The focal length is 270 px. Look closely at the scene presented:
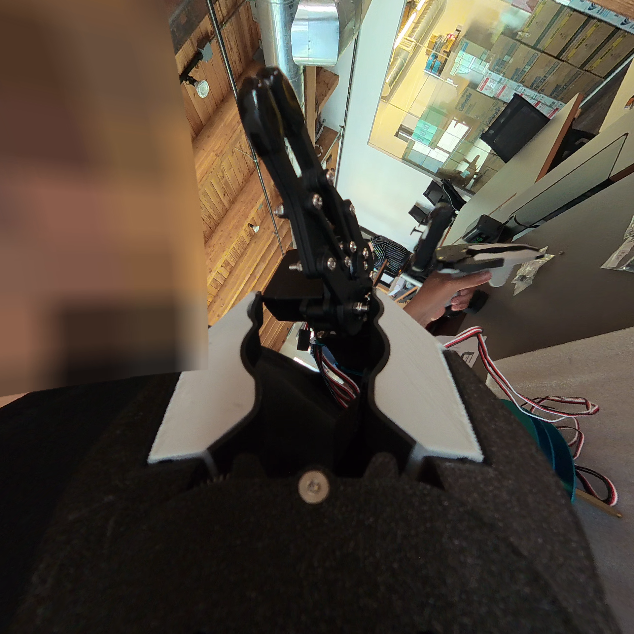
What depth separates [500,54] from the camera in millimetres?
3127

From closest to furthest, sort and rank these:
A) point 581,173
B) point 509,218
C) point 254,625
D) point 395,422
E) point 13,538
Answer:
point 254,625 < point 395,422 < point 13,538 < point 581,173 < point 509,218

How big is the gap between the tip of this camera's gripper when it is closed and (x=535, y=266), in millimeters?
477

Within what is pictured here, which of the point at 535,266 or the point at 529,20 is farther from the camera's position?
the point at 529,20

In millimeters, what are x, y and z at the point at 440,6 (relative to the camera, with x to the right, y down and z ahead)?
(1410, -3545, 3033)

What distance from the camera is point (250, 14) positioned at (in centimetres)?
249.9

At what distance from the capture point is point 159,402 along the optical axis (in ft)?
0.240

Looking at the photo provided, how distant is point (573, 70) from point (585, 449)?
4704 mm

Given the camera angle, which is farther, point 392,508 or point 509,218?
point 509,218

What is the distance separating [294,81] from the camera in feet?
8.215

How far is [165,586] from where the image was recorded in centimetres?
4.0

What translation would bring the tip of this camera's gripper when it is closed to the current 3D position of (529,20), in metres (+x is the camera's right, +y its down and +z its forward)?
(2.233, -3.099, 2.642)

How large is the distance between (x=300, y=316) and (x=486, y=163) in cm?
563.3

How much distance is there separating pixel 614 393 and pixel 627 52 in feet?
15.049

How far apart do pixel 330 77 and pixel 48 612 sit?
219.41 inches

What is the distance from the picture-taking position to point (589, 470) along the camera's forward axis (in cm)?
21.8

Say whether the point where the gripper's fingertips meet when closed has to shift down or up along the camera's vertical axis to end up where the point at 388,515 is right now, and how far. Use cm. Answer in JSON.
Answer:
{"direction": "down", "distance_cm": 5.1}

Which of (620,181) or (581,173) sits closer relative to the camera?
(620,181)

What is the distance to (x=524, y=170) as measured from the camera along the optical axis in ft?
5.357

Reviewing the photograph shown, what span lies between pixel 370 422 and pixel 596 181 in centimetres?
61.6

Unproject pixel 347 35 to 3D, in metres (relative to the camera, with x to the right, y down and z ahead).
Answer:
(0.265, -2.413, 2.283)

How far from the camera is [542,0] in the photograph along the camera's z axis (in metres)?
2.639

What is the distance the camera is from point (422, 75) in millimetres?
3703

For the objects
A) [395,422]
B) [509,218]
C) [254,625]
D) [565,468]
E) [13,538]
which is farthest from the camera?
[509,218]

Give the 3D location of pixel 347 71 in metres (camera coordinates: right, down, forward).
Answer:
(0.463, -3.714, 4.029)

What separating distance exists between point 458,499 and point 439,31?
494.0cm

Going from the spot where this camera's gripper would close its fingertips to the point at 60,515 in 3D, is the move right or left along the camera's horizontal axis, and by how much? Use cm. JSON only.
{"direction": "left", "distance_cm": 4.8}
